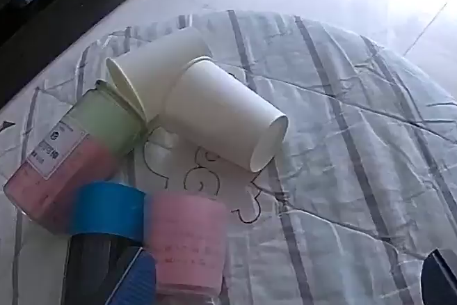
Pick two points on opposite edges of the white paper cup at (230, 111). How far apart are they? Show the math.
Real span ≈ 5.8 cm
Opposite edges: (205, 147), (247, 88)
Apparent span = √((247 - 205)² + (147 - 88)²) = 72 px
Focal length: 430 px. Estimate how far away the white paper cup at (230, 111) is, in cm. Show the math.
Distance = focal length × real span / apparent span = 430 × 5.8 / 72 = 34.6 cm
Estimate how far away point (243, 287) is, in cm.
30.8
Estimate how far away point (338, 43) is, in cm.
43.5
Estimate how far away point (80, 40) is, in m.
1.642
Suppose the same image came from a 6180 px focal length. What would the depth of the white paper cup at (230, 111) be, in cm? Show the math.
Distance = focal length × real span / apparent span = 6180 × 5.8 / 72 = 497.8 cm
